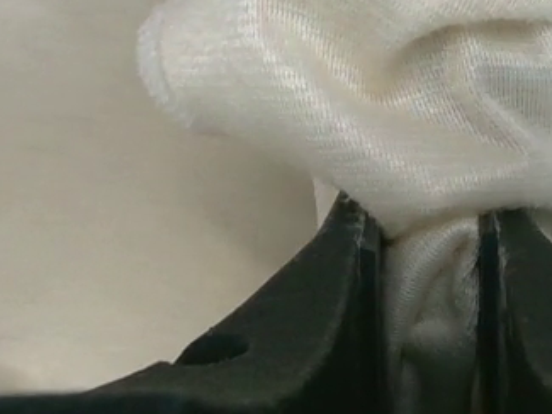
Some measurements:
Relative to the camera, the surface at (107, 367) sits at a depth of 263 millimetres.
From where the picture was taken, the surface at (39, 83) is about 255 millimetres away.
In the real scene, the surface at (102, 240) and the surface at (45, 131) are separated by 40 millimetres, point to point.
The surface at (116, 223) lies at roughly 260 millimetres from the camera.
